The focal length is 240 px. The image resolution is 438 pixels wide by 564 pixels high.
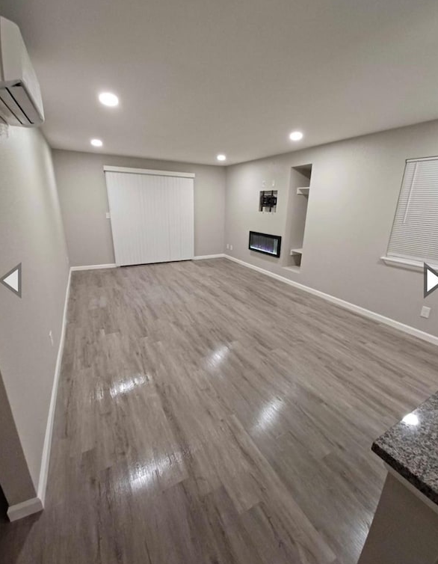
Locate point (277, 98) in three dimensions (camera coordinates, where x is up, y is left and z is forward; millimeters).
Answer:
(1464, -470, 1828)

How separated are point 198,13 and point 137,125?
1.85 metres

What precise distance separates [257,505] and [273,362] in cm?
113

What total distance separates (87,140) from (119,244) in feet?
6.59

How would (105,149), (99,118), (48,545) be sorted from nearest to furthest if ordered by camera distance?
1. (48,545)
2. (99,118)
3. (105,149)

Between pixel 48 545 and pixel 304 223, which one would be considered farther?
pixel 304 223

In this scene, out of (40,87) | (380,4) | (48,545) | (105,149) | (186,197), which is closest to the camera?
(380,4)

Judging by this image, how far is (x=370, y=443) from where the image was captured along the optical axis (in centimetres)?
147

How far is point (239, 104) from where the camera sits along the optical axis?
6.55 feet

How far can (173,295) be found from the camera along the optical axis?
3.71 m

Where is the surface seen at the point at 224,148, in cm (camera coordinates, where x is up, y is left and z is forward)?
(210, -9, 365)

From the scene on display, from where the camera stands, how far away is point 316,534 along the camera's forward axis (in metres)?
1.08

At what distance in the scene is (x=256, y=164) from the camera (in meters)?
4.61

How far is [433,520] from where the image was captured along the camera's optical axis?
50 cm

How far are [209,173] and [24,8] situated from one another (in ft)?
15.1

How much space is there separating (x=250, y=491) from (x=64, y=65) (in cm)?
276

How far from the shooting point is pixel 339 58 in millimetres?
1244

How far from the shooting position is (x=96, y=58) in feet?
4.73

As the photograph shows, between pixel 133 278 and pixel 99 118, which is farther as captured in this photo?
pixel 133 278

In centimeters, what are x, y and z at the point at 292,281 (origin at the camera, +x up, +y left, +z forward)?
(2, -133, 420)

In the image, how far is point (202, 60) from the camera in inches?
56.0

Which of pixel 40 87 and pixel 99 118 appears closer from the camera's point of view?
pixel 40 87

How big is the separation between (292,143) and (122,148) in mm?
2704
